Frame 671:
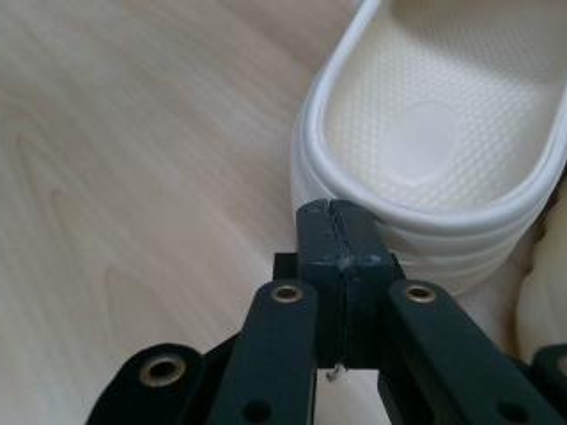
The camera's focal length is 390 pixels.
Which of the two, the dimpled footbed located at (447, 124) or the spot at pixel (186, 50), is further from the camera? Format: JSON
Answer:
{"answer": "spot at pixel (186, 50)"}
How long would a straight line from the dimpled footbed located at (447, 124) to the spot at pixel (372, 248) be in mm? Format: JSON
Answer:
{"answer_mm": 85}
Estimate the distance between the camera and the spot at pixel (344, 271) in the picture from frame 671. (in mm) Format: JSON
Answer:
{"answer_mm": 77}
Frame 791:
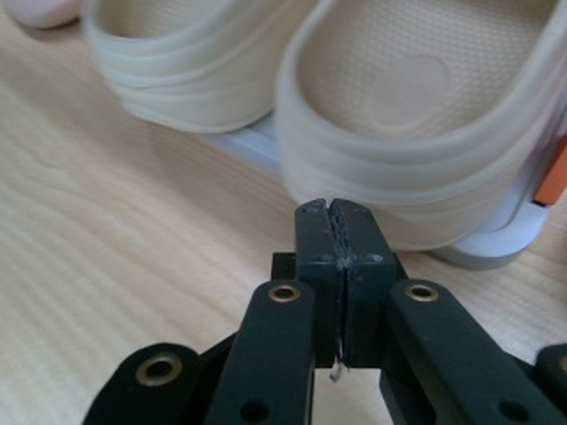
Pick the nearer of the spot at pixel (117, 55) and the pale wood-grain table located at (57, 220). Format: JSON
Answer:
{"answer": "spot at pixel (117, 55)"}
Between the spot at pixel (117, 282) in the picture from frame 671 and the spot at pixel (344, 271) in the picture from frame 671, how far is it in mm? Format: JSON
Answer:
{"answer_mm": 126}
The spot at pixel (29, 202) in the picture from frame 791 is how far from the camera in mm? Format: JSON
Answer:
{"answer_mm": 199}
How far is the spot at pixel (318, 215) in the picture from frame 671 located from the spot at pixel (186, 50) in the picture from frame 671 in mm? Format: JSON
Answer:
{"answer_mm": 191}
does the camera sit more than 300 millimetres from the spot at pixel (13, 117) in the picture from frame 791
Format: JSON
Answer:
{"answer": false}
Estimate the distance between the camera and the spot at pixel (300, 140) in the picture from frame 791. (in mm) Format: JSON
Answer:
{"answer_mm": 112}
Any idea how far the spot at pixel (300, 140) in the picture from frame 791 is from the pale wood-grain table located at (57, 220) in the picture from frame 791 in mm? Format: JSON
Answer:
{"answer_mm": 140}
